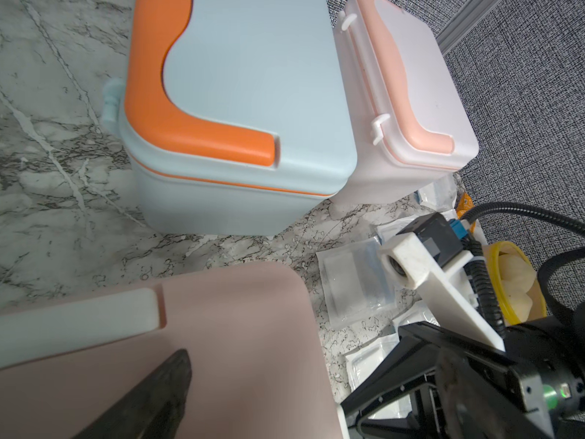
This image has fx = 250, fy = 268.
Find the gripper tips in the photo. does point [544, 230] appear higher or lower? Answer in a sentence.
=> Point [544, 230] is higher in the photo.
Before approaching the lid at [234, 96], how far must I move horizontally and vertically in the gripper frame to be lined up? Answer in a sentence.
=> To line the gripper up with the lid at [234, 96] in its own frame, it should move 4.0 centimeters to the left and 8.4 centimeters up.
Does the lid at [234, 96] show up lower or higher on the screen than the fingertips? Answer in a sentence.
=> In the photo, the lid at [234, 96] appears higher than the fingertips.
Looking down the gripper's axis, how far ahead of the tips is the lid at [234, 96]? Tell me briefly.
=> About 8.8 centimeters along the axis.
